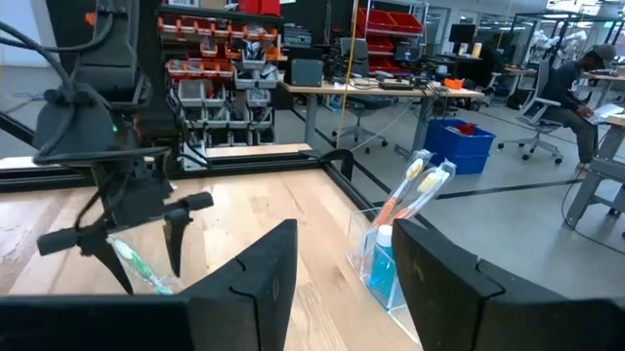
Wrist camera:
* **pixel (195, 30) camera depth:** 2.02 meters
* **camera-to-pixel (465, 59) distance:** 4.60 meters
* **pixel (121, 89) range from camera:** 0.36 meters
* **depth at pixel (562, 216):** 2.42 meters
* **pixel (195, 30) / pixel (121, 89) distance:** 1.95 meters
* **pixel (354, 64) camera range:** 3.16 meters
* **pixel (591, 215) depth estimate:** 2.46 meters
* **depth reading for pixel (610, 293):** 1.68 meters
